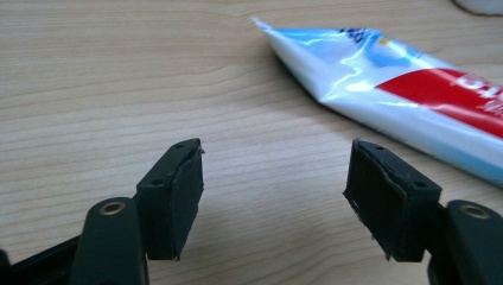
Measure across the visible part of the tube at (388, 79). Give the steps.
Physical span ~ 4.6 cm
Endpoints: (368, 126), (404, 44)
Span in pixels = sqrt((404 - 368)**2 + (126 - 44)**2) = 90 px
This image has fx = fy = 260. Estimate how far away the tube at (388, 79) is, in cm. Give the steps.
Depth = focal length * physical span / span in pixels = 260 * 4.6 / 90 = 13.3 cm
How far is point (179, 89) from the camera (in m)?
0.150
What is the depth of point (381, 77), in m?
0.132
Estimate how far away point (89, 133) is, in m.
0.133
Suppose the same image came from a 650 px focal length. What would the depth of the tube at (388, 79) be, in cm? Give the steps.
Depth = focal length * physical span / span in pixels = 650 * 4.6 / 90 = 33.2 cm
